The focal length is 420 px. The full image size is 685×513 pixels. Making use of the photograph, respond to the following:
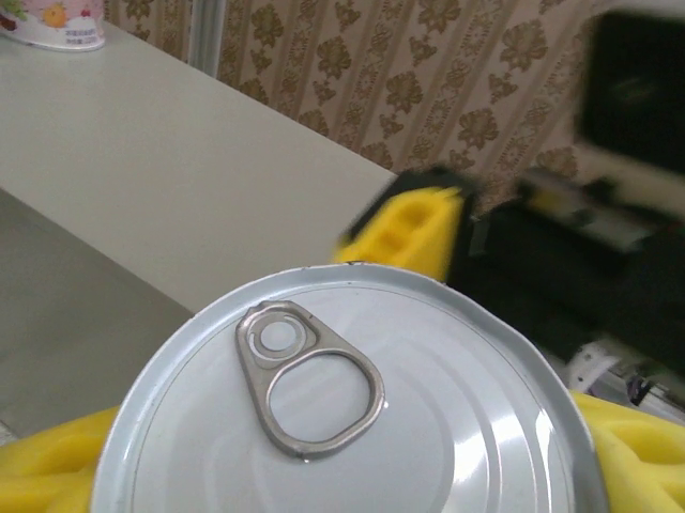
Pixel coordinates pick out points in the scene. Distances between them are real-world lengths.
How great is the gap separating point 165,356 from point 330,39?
75.8 cm

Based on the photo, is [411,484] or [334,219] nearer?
[411,484]

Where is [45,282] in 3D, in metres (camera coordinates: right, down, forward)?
(-0.162, 0.014, 0.222)

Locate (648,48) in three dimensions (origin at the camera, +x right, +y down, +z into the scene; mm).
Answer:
(63, -44, 86)

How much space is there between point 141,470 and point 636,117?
4.98 inches

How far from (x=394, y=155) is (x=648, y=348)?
679 millimetres

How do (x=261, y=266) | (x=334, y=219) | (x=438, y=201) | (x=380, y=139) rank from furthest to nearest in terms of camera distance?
1. (x=380, y=139)
2. (x=334, y=219)
3. (x=261, y=266)
4. (x=438, y=201)

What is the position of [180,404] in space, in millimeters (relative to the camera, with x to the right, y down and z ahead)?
(-28, 25, 69)

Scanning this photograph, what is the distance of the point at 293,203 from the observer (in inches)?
10.27

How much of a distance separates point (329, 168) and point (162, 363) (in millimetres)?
253

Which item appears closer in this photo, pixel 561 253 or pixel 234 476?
pixel 234 476

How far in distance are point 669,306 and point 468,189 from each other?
0.069 metres

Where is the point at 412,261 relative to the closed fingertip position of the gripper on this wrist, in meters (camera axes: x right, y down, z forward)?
(0.019, -0.033, 0.039)

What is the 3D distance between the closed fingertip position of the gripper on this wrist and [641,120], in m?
0.097

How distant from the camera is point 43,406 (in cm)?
33.1

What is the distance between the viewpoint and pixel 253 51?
790mm

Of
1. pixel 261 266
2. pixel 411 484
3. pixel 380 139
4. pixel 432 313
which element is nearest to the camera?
pixel 411 484

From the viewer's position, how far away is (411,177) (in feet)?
0.480

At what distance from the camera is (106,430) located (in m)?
0.072

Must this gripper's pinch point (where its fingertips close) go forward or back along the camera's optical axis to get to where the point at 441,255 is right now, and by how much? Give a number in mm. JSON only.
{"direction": "forward", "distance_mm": 55}

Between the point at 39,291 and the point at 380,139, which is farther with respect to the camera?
the point at 380,139

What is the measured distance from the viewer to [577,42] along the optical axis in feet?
1.920

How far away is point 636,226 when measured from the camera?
128 millimetres

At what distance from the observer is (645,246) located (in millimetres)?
119

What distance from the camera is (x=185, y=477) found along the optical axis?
61mm

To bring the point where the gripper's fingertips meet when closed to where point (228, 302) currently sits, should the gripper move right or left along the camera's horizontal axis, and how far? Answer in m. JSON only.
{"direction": "left", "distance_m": 0.025}

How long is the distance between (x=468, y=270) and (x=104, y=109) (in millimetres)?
253
